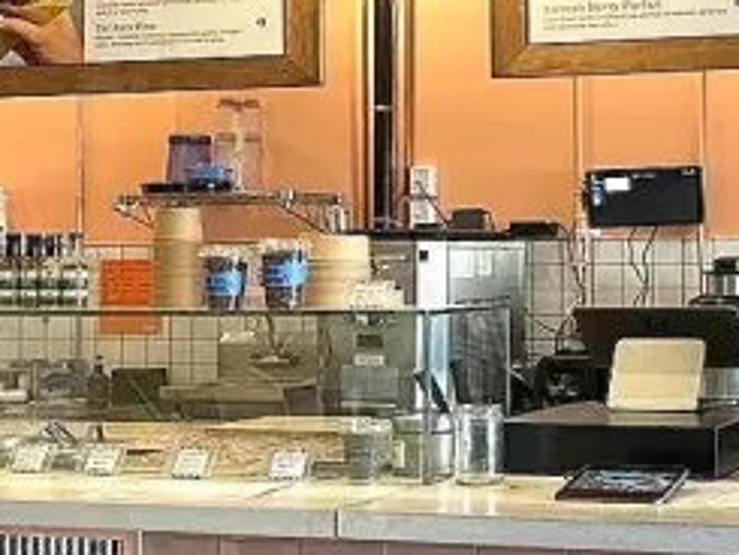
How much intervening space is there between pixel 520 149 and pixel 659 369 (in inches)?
130

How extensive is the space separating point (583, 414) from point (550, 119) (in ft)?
11.2

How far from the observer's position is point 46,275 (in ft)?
20.7

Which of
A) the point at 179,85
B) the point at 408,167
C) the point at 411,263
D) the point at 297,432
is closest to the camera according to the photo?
the point at 297,432

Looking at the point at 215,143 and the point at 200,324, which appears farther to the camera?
the point at 215,143

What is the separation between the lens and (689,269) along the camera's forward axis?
596 centimetres

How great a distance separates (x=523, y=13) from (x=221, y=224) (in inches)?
146

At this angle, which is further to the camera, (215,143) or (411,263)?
(215,143)

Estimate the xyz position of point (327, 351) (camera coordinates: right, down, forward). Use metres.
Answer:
(-0.07, 0.13, 2.83)

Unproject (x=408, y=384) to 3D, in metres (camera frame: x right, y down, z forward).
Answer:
(0.07, 0.19, 2.75)

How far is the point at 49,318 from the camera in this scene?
2.95 m

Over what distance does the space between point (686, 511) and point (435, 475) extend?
21.3 inches

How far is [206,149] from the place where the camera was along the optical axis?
6.56 metres

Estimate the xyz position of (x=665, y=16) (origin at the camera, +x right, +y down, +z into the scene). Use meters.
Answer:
(0.58, -0.51, 2.98)

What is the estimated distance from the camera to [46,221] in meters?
7.07

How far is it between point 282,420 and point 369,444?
0.65 ft

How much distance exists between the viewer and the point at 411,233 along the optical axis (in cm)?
560

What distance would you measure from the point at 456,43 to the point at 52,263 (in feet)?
6.05

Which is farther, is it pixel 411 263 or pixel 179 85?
pixel 411 263

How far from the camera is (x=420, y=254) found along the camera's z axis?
17.0 feet

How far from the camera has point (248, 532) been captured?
8.39 ft

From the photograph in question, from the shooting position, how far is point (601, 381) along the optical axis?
3.87 metres

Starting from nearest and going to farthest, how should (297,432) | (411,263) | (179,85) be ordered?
(297,432), (179,85), (411,263)
